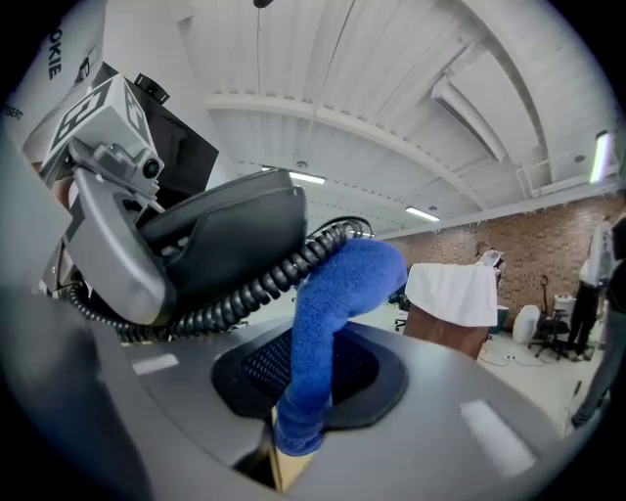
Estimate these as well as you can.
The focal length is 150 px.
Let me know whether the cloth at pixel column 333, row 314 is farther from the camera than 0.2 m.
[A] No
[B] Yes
A
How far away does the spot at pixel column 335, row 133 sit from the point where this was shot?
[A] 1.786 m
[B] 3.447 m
A
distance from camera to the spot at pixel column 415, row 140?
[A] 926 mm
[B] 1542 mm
B
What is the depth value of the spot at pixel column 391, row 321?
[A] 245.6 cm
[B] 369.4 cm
A
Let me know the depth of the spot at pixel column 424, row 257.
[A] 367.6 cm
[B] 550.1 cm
A
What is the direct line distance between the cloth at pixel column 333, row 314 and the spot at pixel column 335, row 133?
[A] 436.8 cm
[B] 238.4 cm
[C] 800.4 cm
B
